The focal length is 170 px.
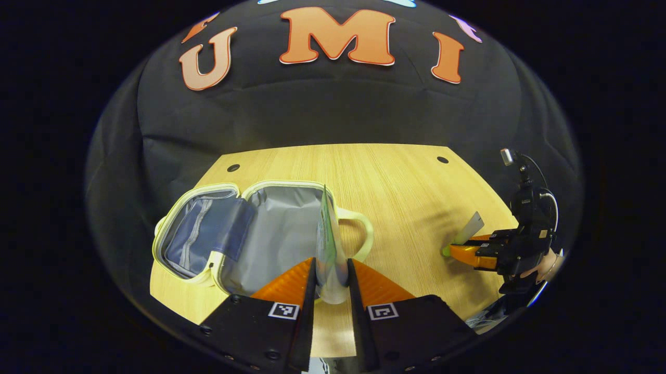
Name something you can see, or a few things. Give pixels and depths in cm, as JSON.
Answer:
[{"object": "pale yellow suitcase", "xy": [260, 228], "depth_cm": 35.8}, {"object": "wooden table", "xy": [395, 182], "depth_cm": 50.4}]

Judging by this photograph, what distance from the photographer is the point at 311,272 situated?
0.373 feet

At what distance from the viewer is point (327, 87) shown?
18.01 inches

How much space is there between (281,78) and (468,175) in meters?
0.844

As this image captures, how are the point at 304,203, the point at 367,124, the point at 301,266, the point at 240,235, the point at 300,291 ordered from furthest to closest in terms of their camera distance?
1. the point at 367,124
2. the point at 304,203
3. the point at 240,235
4. the point at 301,266
5. the point at 300,291

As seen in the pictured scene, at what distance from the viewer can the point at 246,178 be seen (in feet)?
1.746

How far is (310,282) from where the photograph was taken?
0.323ft

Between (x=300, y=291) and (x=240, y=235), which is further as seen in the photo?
(x=240, y=235)

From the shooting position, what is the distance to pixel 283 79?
0.439 meters

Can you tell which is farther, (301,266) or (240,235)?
(240,235)

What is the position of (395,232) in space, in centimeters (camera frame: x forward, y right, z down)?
(36.0, 14.7, 11.5)

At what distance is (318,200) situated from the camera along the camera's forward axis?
0.418 metres

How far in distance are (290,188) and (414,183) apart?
385 mm

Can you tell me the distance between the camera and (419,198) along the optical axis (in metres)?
0.443

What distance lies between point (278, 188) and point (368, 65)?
0.526 meters

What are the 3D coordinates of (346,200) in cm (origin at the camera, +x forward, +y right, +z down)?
(44.8, 3.9, 3.2)

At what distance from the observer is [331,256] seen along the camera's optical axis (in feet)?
0.370

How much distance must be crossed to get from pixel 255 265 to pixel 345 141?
0.601m
